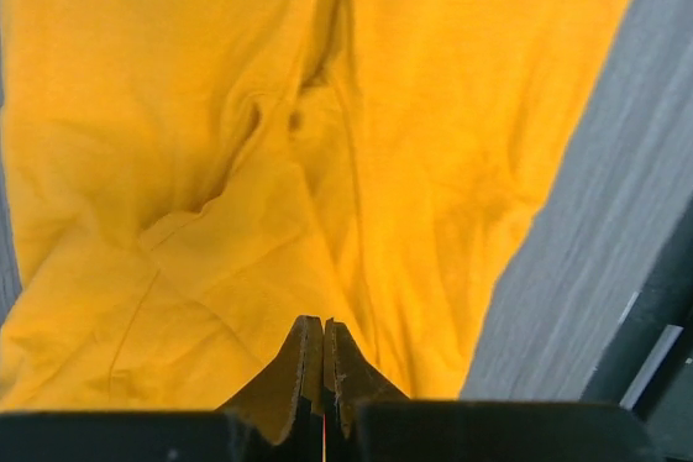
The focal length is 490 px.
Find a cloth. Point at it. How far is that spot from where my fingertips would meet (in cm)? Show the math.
Where the fingertips would meet: pixel (321, 327), depth ≈ 14.9 cm
Cloth: pixel (245, 151), depth ≈ 17.1 cm
Ahead = object depth − fingertip depth = 17.1 − 14.9 = 2.2 cm
Right of the fingertips ≈ -2.7 cm
Down from the fingertips ≈ -6.0 cm
Distance = √(ahead² + right² + down²) = √(2.2² + (-2.7)² + (-6.0)²) = 6.9 cm
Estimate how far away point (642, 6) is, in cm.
17.0
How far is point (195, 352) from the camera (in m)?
0.22
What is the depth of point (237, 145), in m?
0.17
